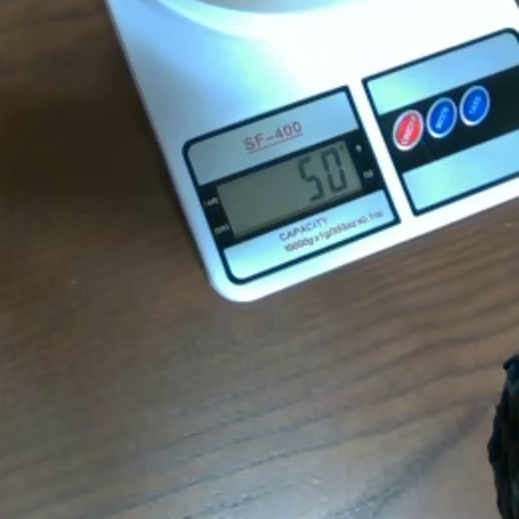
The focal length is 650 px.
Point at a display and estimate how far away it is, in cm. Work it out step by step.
Pixel: (300, 184)
Edge pixels: (226, 211), (353, 165)
Apparent size = √((353 − 226)² + (211 − 165)²) = 135 px
Physical size ≈ 5.1 cm
Depth = focal length × physical size / apparent size = 650 × 5.1 / 135 = 24.6 cm
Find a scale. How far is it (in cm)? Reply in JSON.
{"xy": [356, 118], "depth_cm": 24.4}
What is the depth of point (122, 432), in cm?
23.3
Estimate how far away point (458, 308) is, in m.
0.249
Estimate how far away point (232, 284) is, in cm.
23.2
